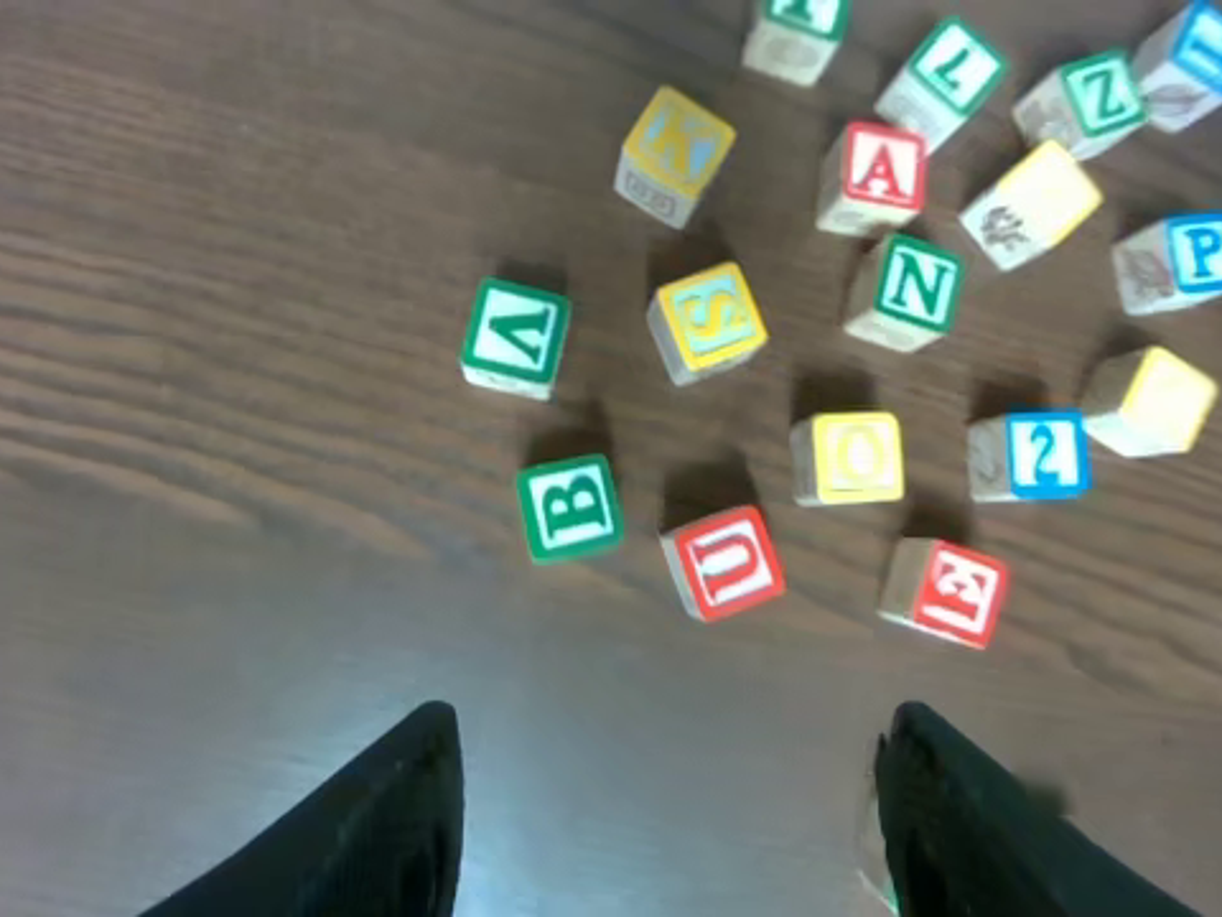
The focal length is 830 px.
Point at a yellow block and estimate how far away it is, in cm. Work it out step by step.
Position in the image: (714, 317)
Opposite edges: (696, 276), (730, 361)
Apparent size = sqrt((730 - 696)**2 + (361 - 276)**2) = 92 px
Real size ~ 3.0 cm
Distance = focal length * real size / apparent size = 830 * 3.0 / 92 = 27.1 cm
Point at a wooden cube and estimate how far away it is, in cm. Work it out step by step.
Position in the image: (678, 141)
Opposite edges: (639, 207), (701, 108)
Apparent size = sqrt((701 - 639)**2 + (207 - 108)**2) = 117 px
Real size ~ 4.0 cm
Distance = focal length * real size / apparent size = 830 * 4.0 / 117 = 28.4 cm
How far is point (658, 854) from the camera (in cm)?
28.7
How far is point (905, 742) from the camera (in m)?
0.084
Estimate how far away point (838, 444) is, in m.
0.278
